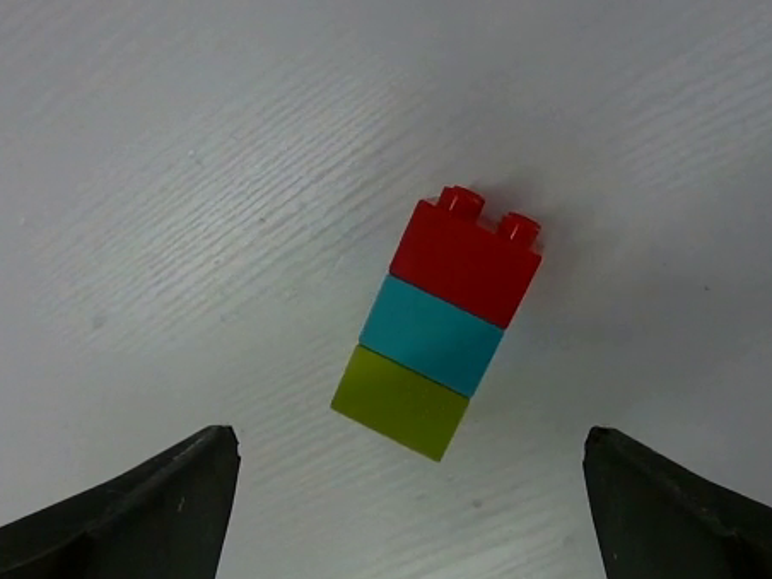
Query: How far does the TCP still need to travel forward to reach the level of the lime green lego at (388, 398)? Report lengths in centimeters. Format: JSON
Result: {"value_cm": 1.8}
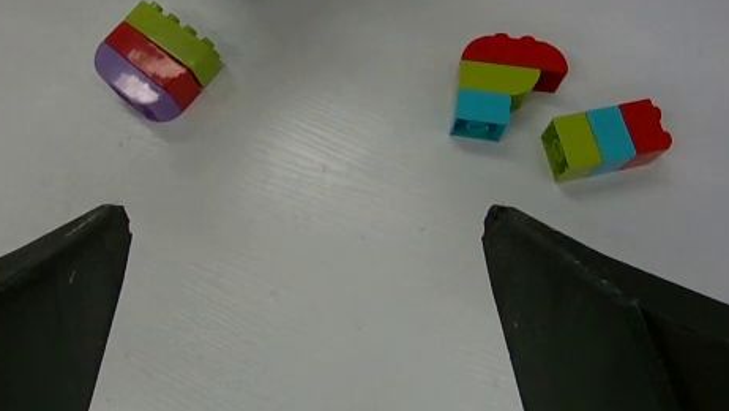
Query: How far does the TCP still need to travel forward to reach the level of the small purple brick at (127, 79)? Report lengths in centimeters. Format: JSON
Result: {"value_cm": 20.3}
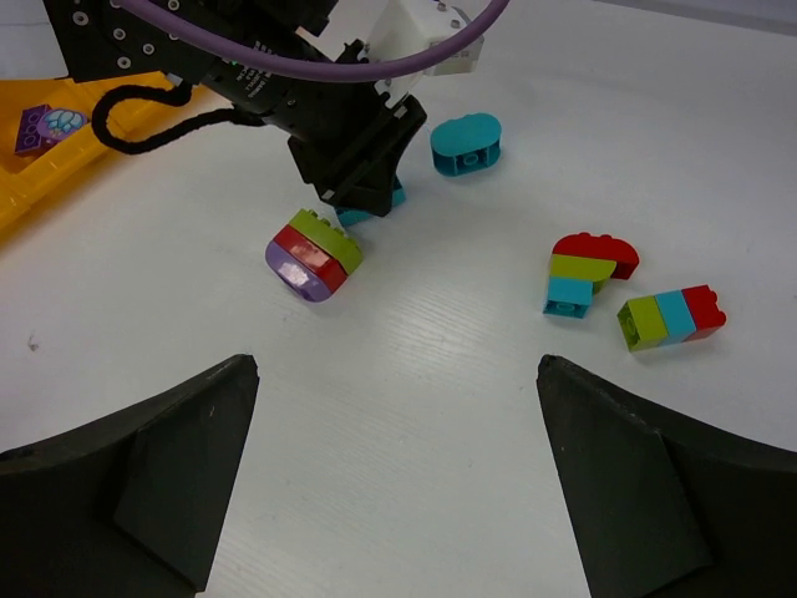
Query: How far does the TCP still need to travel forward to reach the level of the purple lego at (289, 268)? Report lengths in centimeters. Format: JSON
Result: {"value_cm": 20.2}
